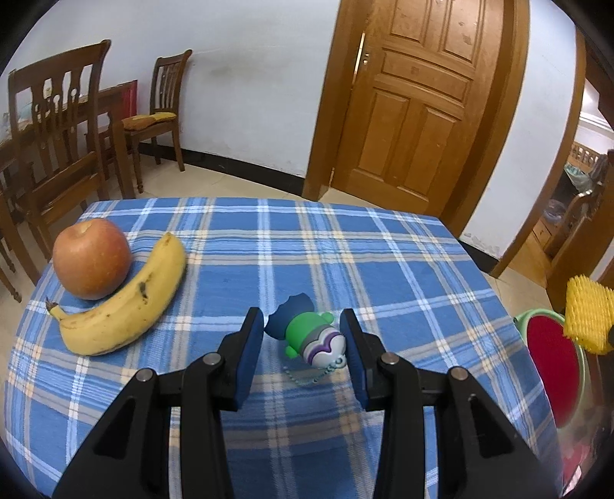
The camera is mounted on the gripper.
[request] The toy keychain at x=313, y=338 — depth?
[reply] Estimated at 10.0cm.
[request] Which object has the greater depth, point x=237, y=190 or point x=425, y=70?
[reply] I think point x=237, y=190.
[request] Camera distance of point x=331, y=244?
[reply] I'd say 25.3cm.
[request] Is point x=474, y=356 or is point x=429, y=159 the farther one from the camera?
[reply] Looks like point x=429, y=159.
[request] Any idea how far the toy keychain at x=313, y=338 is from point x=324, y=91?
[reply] The distance is about 125.3cm.
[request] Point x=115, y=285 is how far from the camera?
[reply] 14.5cm or so.
